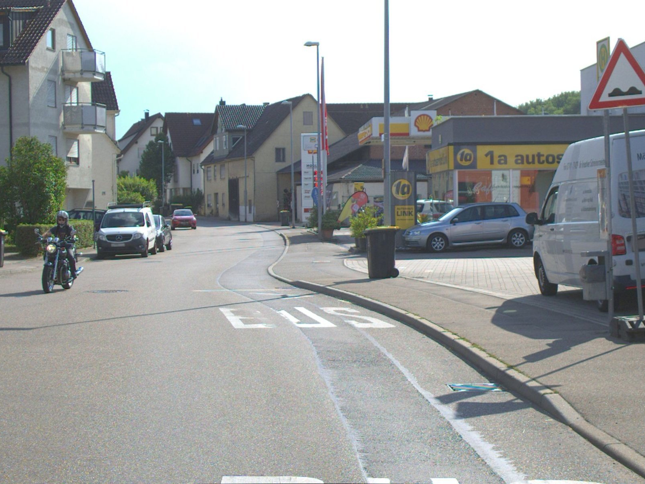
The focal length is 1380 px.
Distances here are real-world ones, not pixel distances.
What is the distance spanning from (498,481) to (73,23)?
214ft

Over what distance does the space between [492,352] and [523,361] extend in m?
1.02

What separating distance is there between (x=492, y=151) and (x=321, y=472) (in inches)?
1499

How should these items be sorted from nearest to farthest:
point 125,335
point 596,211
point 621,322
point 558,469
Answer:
point 558,469 → point 621,322 → point 125,335 → point 596,211

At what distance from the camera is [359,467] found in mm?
8510

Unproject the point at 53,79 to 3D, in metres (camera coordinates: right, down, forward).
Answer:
(-13.26, -7.93, 67.76)

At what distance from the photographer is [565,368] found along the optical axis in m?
12.9

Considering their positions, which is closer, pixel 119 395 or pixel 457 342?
pixel 119 395

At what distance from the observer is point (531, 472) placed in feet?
27.7

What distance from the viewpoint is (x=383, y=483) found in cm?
801

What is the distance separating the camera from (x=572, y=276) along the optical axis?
21.4 m

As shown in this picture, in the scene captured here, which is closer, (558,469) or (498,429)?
(558,469)

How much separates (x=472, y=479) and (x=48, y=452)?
271cm

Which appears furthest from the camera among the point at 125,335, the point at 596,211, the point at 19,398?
the point at 596,211

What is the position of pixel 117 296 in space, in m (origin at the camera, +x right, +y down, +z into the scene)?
(-3.75, 0.99, 25.16)

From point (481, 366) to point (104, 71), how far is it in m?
58.7

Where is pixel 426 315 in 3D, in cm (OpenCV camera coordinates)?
(146, 102, 1946)

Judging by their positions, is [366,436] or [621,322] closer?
[366,436]

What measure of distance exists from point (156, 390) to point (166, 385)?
314 millimetres

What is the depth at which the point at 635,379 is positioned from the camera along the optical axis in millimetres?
11960

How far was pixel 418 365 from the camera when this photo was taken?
47.1 feet

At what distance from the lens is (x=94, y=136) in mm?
73458

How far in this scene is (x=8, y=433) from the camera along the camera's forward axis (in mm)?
9602
